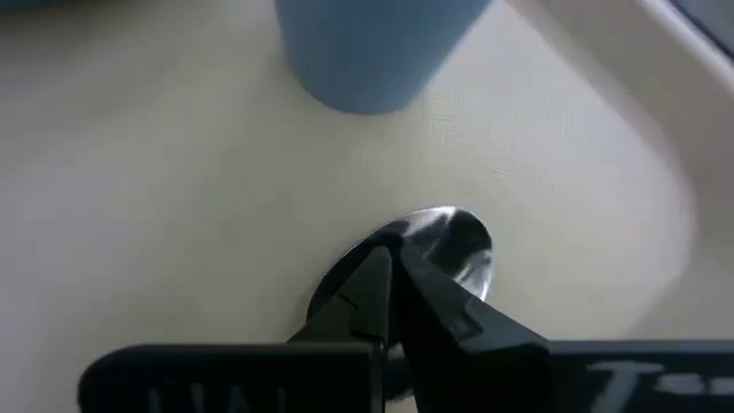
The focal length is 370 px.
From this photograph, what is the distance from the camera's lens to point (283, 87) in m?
0.13

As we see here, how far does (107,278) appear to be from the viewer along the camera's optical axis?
106 mm

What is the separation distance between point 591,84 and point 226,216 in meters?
0.15

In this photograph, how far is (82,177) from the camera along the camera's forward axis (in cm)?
11.4

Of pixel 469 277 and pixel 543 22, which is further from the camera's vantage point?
pixel 543 22

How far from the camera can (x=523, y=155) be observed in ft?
0.45

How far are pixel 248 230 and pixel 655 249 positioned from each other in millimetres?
139

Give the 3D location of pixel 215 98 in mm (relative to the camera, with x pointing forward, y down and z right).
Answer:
(129, -38, -53)

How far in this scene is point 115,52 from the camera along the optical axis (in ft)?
0.43

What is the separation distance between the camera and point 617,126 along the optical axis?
146 mm

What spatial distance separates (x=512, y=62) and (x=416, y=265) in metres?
0.11

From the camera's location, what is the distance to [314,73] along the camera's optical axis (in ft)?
0.40

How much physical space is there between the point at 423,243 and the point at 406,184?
2.5 cm

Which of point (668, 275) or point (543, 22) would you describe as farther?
point (543, 22)

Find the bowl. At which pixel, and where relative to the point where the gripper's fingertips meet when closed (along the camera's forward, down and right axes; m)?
(442, 243), offset (0.003, -0.008, 0.013)

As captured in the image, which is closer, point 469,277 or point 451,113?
point 469,277

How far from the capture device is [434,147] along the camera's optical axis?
0.436 feet

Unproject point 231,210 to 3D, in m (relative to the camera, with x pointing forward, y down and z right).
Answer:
(0.117, 0.001, -0.042)
